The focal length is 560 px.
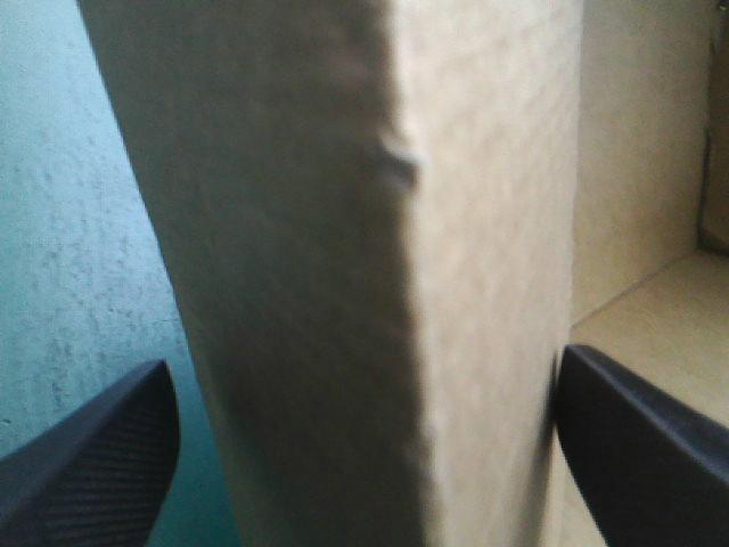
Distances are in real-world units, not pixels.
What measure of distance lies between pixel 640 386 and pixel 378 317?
0.191 feet

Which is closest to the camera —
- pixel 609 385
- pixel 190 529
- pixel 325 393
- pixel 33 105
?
pixel 325 393

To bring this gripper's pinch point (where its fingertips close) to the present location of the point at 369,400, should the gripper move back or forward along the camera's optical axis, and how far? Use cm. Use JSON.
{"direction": "back", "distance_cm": 5.0}

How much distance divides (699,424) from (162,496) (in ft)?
0.313

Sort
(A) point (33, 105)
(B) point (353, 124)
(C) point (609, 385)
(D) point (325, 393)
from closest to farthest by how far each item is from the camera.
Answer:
1. (B) point (353, 124)
2. (D) point (325, 393)
3. (C) point (609, 385)
4. (A) point (33, 105)

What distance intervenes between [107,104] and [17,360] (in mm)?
172

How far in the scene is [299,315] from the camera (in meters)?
0.075

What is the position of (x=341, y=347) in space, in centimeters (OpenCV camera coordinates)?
(-0.2, 1.3, 7.0)

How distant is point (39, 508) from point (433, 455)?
1.98 inches

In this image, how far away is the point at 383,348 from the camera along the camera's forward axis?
0.212 ft

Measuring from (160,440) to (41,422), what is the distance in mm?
232

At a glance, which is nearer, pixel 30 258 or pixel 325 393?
pixel 325 393

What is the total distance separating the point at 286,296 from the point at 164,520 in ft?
0.913

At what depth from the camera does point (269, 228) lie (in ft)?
0.242

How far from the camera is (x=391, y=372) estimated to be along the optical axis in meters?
0.065

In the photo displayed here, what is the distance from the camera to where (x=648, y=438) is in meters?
0.086

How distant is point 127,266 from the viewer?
1.127 feet

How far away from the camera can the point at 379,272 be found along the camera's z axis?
0.061m

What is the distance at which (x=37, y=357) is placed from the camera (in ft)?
1.004

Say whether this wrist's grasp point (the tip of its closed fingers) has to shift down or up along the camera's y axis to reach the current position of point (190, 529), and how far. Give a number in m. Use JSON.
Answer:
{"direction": "down", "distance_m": 0.120}

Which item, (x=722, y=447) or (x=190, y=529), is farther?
(x=190, y=529)

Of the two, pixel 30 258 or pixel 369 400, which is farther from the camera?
pixel 30 258

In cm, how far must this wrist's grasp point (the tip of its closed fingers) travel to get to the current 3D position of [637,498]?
5.2

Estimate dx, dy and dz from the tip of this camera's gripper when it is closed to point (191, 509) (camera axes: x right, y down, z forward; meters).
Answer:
(-0.092, 0.111, 0.187)

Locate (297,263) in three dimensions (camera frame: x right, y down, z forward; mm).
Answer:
(-8, 2, 72)

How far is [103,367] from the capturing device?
31.7 cm

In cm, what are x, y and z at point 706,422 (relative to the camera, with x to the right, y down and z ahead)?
(5.2, 2.6, 8.5)
